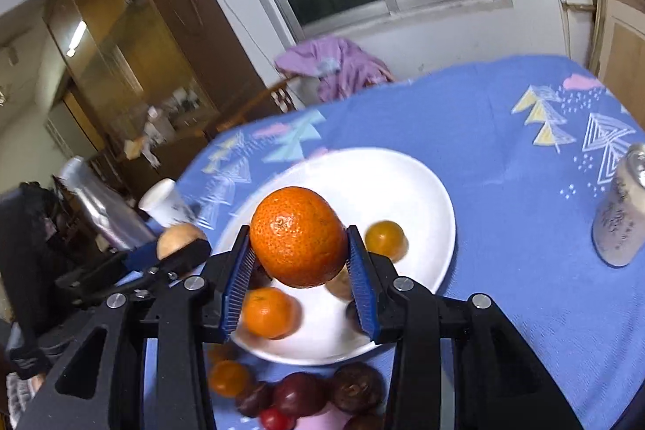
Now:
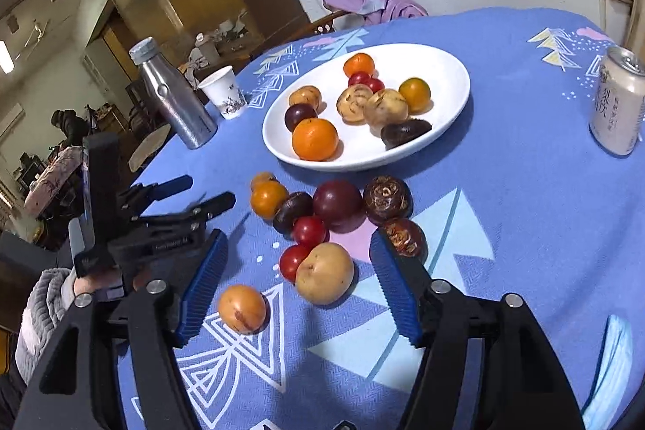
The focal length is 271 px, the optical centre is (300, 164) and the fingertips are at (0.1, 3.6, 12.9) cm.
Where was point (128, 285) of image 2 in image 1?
out of view
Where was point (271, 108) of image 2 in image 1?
[222, 239]
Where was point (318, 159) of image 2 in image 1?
[276, 336]
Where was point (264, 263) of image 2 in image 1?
out of view
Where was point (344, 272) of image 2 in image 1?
out of view
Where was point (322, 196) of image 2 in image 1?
[283, 395]
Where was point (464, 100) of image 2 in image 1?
[451, 247]
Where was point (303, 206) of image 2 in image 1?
[264, 402]
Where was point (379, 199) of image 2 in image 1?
[345, 399]
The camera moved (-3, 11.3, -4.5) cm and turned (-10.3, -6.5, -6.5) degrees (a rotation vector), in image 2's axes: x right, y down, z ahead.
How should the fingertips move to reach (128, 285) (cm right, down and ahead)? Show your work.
In image 1: out of view, so can't triangulate
Depth ≈ 18.3 cm
Right of the camera ≈ -15.0 cm
Down from the camera ≈ 10.6 cm
From the fingertips = (right, down, depth) − fingertips = (-15.0, 10.6, 18.3) − (0.1, 3.6, 12.9) = (-15.1, 7.0, 5.4) cm
Would the fingertips close on that exact spot? no
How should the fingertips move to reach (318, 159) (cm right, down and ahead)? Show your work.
In image 1: (276, 336)
Lens distortion: too large to triangulate
Depth ≈ 26.8 cm
Right of the camera = (x − centre x) × depth ÷ focal length = (318 − 300) × 26.8 ÷ 271 = 1.8 cm
Down from the camera = (y − centre y) × depth ÷ focal length = (159 − 164) × 26.8 ÷ 271 = -0.5 cm
From the fingertips = (right, down, depth) − fingertips = (1.8, -0.5, 26.8) − (0.1, 3.6, 12.9) = (1.7, -4.1, 13.9) cm
Would the fingertips close on that exact spot? no
